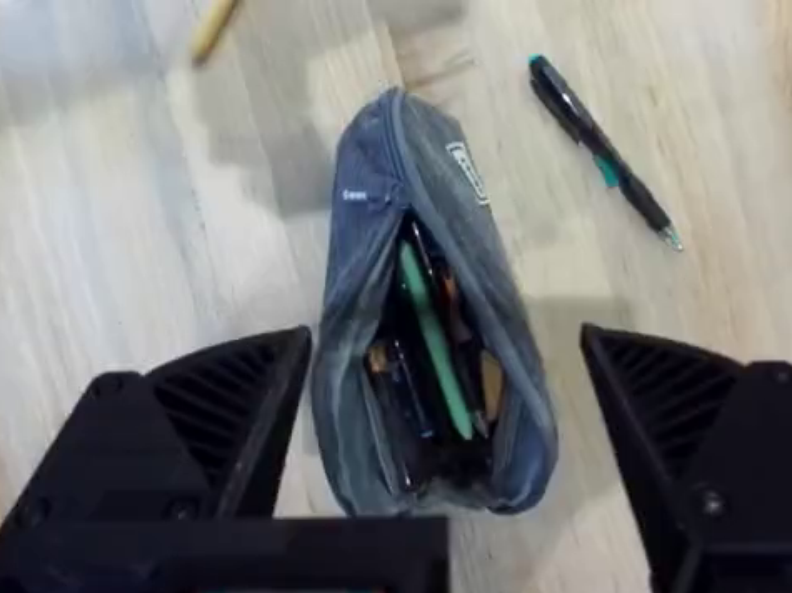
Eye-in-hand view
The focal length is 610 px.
depth reading for the pen near (559, 99): 36.4 cm
the bag width estimate: 9.6 cm
viewer distance to the bag: 27.9 cm
the bag end-to-end length: 21.7 cm
